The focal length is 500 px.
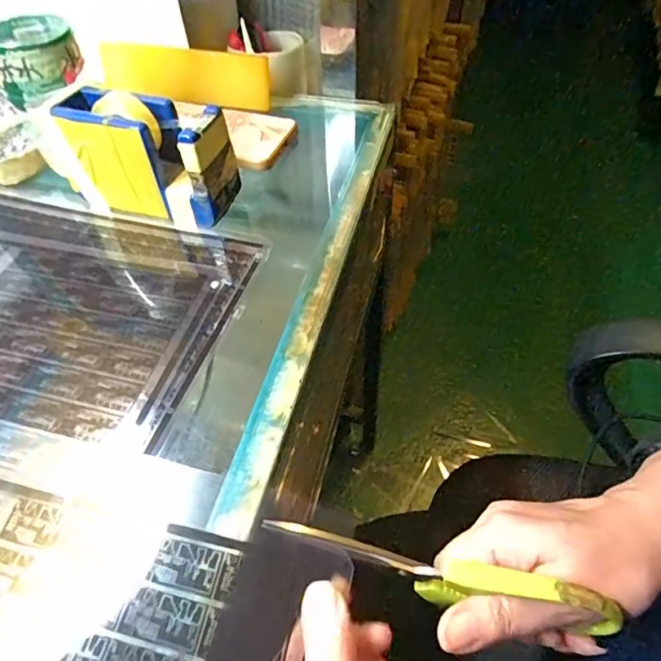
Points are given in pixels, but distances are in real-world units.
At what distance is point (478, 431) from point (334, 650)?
100.9 centimetres

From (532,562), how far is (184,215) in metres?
0.32

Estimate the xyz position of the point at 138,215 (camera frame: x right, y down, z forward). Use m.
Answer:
(-0.154, -0.092, 0.398)

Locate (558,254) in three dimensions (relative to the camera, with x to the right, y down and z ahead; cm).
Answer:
(72.4, -24.1, 157.1)

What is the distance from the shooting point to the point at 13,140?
1.535ft

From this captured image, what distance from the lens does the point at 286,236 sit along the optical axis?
25.80 inches

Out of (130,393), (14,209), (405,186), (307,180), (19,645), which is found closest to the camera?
(19,645)

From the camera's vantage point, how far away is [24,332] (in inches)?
12.98

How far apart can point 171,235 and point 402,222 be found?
708 mm

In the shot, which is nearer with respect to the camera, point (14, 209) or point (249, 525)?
point (249, 525)

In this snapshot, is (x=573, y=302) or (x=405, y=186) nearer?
(x=405, y=186)

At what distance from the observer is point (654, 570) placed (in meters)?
0.23

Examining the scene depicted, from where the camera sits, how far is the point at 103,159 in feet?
1.21

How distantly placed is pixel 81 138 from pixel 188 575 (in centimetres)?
30.8

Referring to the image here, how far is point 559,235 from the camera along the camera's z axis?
155.8 cm

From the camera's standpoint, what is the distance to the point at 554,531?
9.31 inches

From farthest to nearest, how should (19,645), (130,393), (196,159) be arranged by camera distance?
(196,159), (130,393), (19,645)

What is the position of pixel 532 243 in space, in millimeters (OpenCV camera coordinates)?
(649, -281, 1589)

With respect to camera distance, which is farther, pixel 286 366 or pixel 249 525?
pixel 286 366

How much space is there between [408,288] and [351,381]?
0.899ft

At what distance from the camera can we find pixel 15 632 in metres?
0.22

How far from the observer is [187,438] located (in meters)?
0.28

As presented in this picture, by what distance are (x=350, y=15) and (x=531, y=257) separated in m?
1.29
